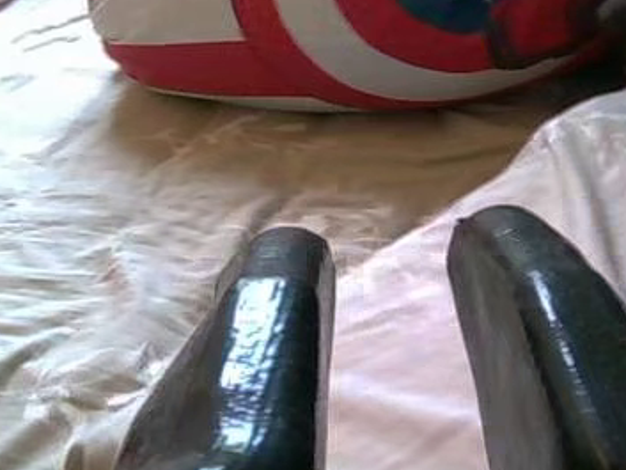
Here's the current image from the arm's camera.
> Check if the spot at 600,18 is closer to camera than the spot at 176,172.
Yes.
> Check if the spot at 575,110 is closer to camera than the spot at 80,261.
Yes.
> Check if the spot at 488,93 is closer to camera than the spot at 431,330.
No.
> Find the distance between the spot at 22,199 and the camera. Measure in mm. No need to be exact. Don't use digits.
Seven hundred eighty-nine millimetres.
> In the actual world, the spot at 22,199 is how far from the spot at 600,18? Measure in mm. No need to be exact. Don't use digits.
Six hundred four millimetres.
